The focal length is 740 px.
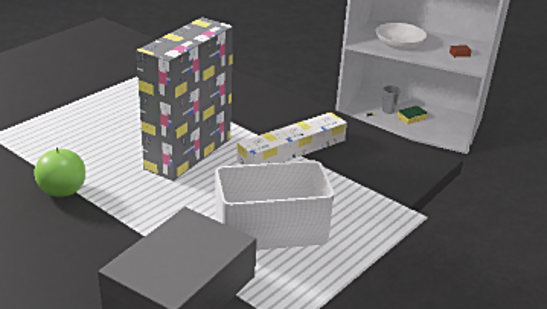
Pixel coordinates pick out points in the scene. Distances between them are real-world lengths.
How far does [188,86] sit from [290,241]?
0.972ft

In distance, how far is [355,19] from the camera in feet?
9.116

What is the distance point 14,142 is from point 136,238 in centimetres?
35.7

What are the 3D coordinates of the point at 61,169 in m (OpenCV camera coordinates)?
(-0.322, 0.023, 1.122)

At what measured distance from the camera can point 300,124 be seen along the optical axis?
132.0cm

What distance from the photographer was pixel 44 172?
112.2 cm

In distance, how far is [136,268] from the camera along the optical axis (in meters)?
0.925

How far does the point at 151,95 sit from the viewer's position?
1152 millimetres

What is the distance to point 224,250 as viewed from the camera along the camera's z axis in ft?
3.162

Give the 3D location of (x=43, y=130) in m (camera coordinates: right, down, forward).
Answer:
(-0.416, -0.044, 1.335)

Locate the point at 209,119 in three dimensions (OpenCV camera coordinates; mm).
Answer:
(-109, -59, 1252)

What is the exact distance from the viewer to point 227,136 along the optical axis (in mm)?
1325

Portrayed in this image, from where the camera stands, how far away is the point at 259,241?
3.502ft

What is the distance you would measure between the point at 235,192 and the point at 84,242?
0.235 m

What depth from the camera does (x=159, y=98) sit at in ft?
3.759

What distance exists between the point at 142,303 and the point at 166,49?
1.370 feet
